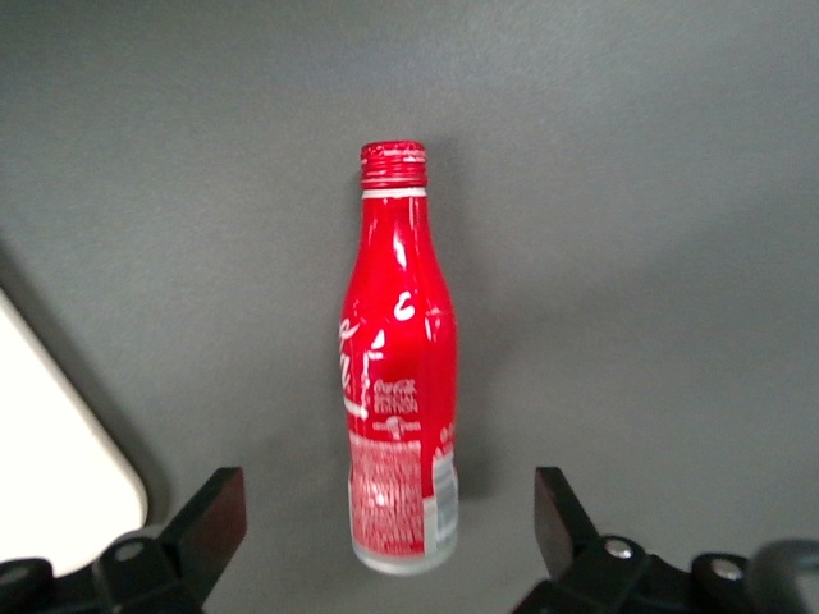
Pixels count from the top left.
* **the coke bottle at x=399, y=384 est. width:** 0.050 metres
* **the coke bottle at x=399, y=384 end-to-end length:** 0.184 metres
* **the pale beige tray at x=58, y=441 z-depth:** 0.252 metres
